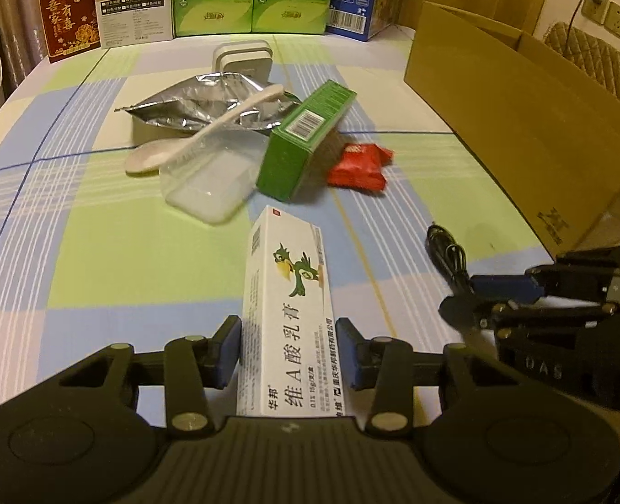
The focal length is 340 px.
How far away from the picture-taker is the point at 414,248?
242 millimetres

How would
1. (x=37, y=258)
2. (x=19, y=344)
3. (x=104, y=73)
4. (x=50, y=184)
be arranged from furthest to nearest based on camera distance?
(x=104, y=73), (x=50, y=184), (x=37, y=258), (x=19, y=344)

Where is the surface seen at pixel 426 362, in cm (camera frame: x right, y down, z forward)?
(3.6, 3.4, 9.7)

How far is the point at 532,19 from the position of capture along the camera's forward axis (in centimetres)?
67.4

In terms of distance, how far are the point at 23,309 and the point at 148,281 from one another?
0.096 metres

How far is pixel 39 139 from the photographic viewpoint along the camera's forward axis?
26.8 cm

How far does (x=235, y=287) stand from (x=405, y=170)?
19.1cm

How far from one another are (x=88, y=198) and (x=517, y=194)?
385 millimetres

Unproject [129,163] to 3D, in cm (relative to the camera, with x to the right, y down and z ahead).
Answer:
(-15.6, -7.6, 25.8)

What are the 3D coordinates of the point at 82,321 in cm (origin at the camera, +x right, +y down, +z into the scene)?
(-13.7, 4.4, 17.0)

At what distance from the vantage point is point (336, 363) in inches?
5.45

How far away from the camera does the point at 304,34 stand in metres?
0.508

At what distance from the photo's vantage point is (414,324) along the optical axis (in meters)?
0.203

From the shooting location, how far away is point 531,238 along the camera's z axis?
0.883 feet

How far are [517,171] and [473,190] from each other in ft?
0.166

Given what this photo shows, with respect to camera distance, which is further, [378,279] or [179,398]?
[378,279]

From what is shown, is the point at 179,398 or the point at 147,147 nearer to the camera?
the point at 179,398

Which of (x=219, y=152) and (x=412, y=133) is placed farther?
(x=412, y=133)

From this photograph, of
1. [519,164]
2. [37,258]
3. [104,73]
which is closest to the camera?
[37,258]

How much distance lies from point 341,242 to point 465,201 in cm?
13.5

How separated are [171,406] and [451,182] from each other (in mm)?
305

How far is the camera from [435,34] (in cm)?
33.5

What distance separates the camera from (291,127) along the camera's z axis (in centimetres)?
21.9
